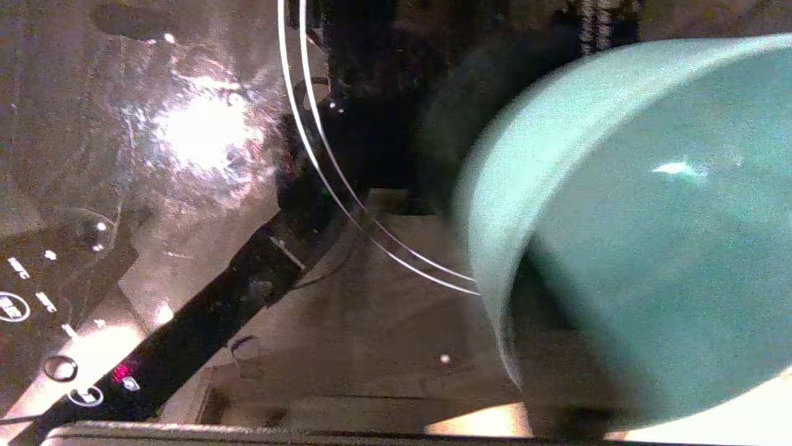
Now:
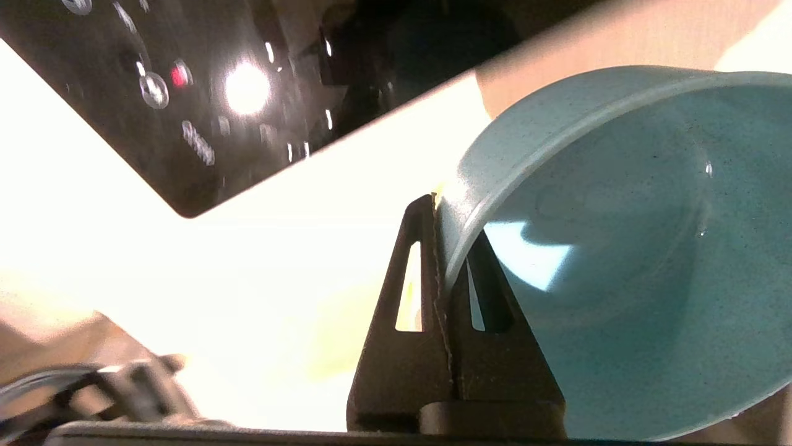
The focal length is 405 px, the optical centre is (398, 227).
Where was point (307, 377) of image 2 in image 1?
out of view
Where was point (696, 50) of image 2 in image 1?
[679, 422]
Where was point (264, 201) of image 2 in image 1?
out of view
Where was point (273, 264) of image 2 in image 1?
out of view
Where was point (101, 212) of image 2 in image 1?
out of view
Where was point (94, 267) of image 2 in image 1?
out of view
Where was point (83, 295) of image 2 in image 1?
out of view
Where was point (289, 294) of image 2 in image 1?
out of view
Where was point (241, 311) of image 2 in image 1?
out of view
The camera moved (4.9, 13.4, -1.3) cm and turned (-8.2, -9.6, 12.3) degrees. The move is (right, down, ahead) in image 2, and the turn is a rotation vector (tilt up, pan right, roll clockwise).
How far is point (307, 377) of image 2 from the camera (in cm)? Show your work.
In image 1: out of view, so can't triangulate
Estimated depth ≈ 34.0 cm
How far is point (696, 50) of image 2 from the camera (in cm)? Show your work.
In image 1: (679, 422)
Lens distortion: small
Corrected for the turn = (679, 422) rotated by (8.2, 9.6, -12.3) degrees = (810, 302)
Parallax in y = 302 - 50 = 252 px
Pixels from centre = 302 - 227 = 75 px
Depth = (focal length · move down - pixels from centre · move ahead) / parallax = (405 · 13.4 - 75 · (-1.3)) / 252 = (5427 - (-97.5)) / 252 = 5524.5 / 252 = 21.9 cm
